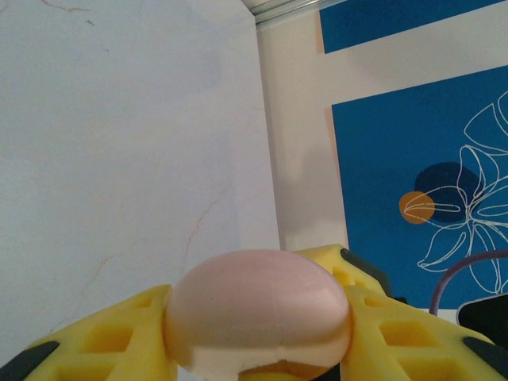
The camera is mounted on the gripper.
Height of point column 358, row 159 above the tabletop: 165 mm
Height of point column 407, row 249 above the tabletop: 234 mm
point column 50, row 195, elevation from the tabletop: 0 mm
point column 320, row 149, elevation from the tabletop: 92 mm
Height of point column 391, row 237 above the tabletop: 209 mm
